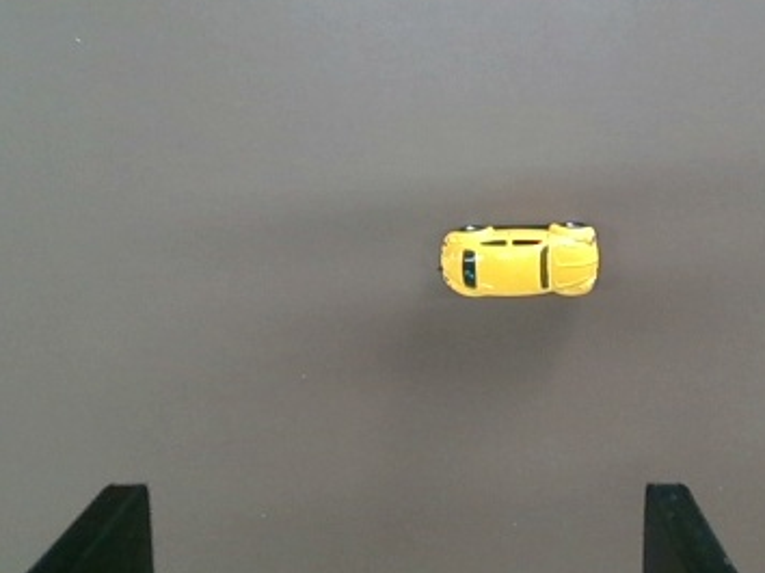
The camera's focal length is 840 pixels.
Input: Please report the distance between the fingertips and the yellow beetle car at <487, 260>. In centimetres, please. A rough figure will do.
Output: 39 centimetres
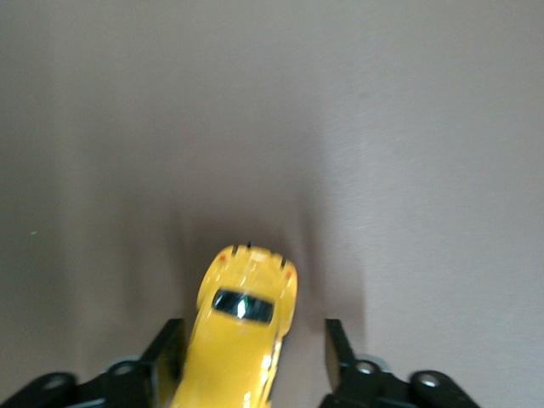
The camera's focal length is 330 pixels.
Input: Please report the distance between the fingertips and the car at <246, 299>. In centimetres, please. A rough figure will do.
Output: 4 centimetres
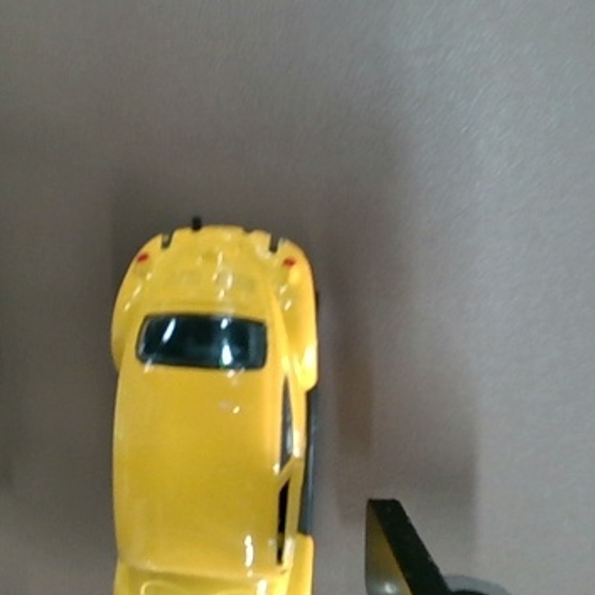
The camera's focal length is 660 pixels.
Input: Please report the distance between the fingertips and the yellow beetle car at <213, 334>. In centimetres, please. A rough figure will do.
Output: 6 centimetres
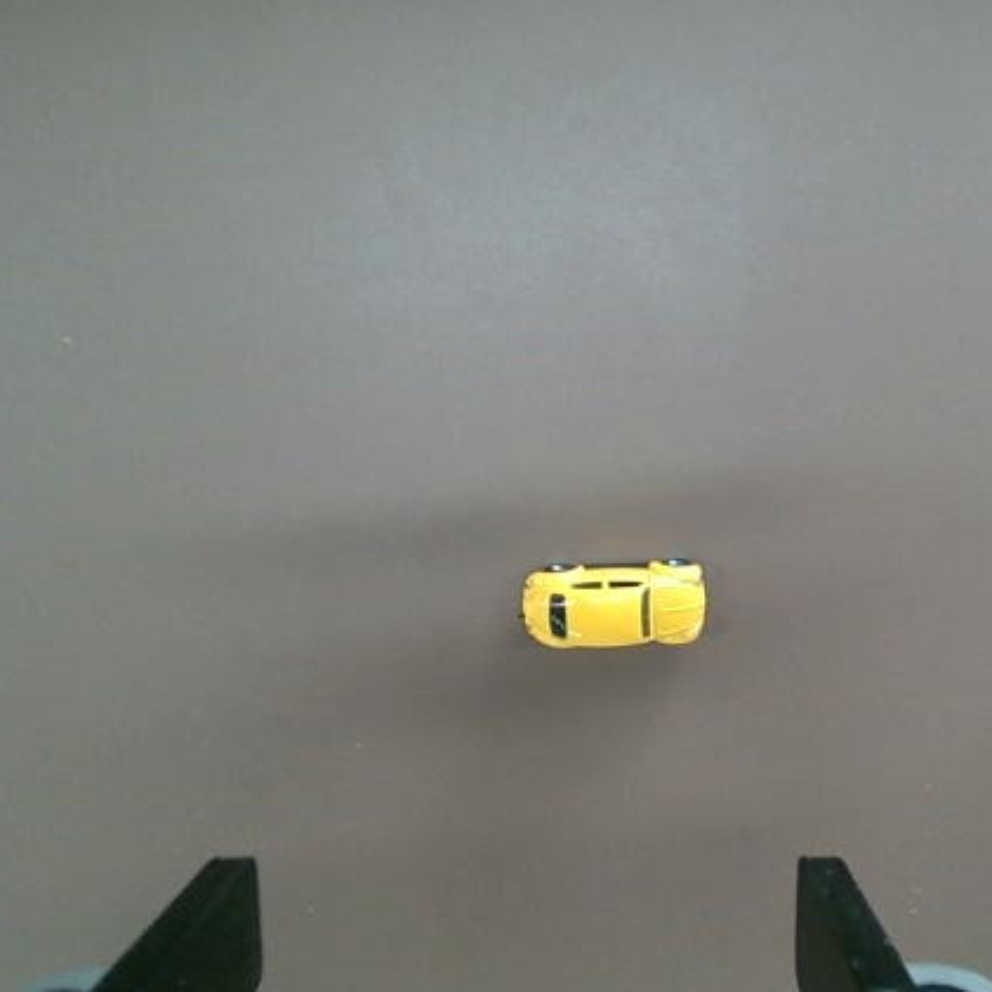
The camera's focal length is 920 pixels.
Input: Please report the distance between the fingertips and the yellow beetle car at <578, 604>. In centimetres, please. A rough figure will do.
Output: 35 centimetres
